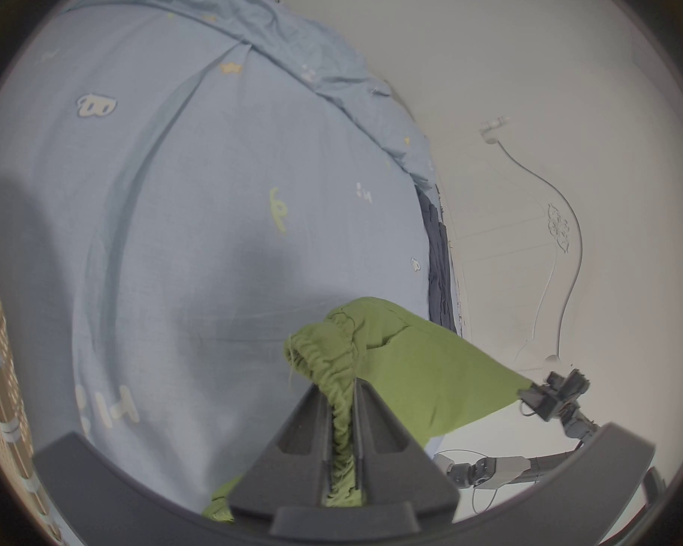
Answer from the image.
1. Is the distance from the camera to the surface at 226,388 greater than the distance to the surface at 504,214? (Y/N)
N.
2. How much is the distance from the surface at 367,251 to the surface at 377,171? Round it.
Around 24 cm, point to point.
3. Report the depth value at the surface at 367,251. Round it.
The depth is 32 cm.
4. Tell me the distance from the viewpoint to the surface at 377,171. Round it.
That's 43 cm.
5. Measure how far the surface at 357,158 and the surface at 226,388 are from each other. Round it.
43 cm
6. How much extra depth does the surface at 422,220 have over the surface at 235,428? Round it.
Close to 49 cm.
